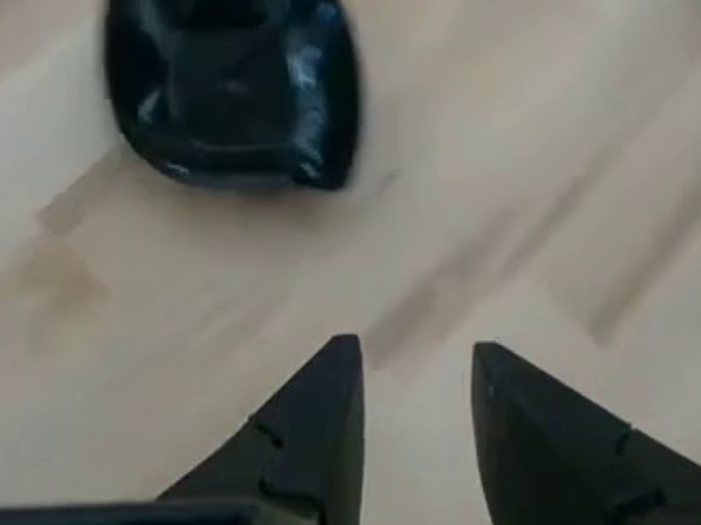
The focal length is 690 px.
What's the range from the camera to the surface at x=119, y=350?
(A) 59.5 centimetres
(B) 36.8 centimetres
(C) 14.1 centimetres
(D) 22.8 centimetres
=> D
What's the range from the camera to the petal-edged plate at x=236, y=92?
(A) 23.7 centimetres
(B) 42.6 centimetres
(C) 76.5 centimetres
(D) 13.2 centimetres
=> A
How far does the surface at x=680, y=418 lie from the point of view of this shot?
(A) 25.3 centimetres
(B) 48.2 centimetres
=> A
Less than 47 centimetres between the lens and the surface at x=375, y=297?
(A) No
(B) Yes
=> B
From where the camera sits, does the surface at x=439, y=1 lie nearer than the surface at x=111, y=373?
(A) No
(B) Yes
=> A
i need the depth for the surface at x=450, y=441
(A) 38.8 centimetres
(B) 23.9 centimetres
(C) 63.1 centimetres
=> B
